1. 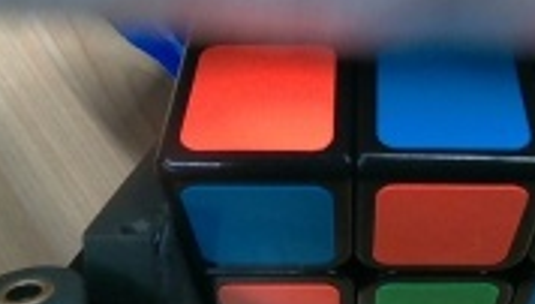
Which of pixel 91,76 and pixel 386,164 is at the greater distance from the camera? That's pixel 91,76.
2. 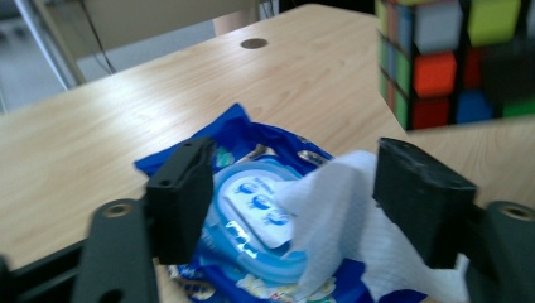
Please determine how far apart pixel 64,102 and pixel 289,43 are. Approximately 13.7 inches.
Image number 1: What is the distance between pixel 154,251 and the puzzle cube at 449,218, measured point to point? approx 1.2 inches
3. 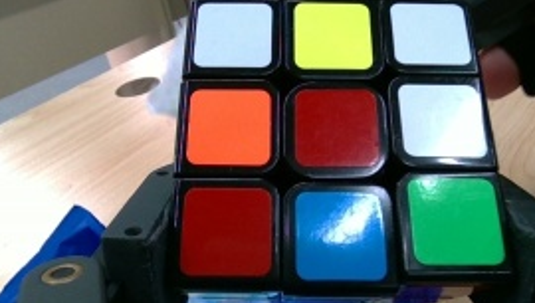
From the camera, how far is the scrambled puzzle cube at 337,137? Estimated at 3.3 inches.
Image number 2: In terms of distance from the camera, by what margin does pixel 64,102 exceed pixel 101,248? It's 12.1 inches farther away.
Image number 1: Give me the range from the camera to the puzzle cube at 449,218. Depth: 2.7 inches.
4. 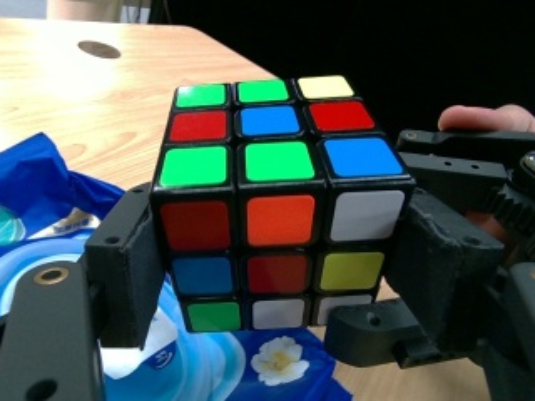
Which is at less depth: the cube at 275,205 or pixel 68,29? The closer one is the cube at 275,205.
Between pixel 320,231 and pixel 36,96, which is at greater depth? It would be pixel 36,96.
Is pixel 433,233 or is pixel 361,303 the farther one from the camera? The farther one is pixel 361,303.
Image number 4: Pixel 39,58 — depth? That's 13.1 inches.
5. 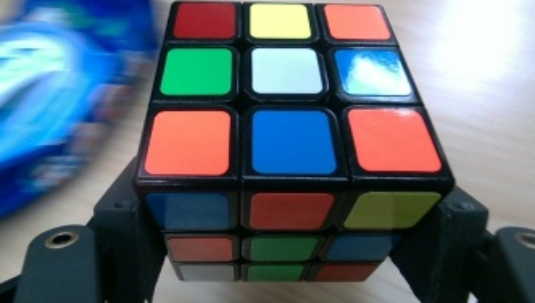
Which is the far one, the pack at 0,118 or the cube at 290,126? The pack.
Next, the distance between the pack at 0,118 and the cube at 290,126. Best guess: 6.6 inches.
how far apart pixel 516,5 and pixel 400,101 About 7.8 inches.
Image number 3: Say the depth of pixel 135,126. Approximately 15.4 inches.
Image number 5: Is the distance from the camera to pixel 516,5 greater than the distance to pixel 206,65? yep
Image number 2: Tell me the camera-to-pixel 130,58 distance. 55.5 inches from the camera.
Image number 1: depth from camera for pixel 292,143 Approximately 2.6 inches.
